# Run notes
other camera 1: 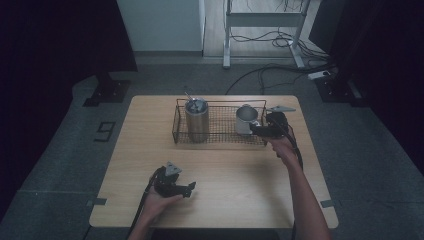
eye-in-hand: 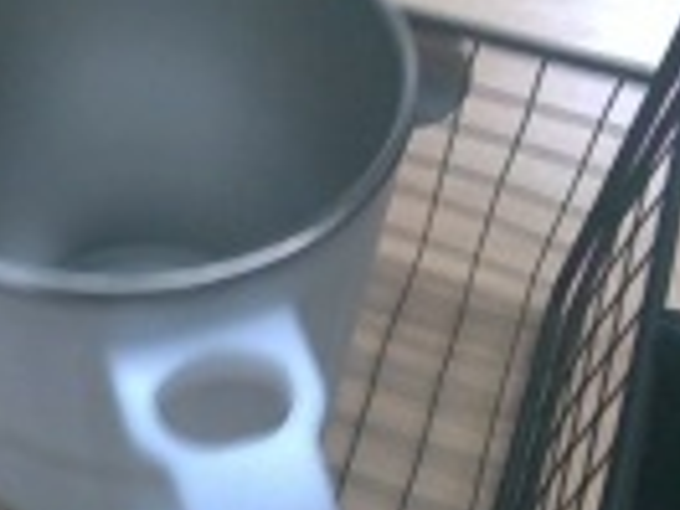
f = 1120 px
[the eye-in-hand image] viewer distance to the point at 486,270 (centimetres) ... 28
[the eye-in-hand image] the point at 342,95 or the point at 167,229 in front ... point at 342,95
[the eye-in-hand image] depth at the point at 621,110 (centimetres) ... 32
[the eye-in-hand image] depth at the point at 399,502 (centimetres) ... 24
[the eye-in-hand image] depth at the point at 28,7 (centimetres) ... 20
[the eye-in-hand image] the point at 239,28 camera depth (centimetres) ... 21
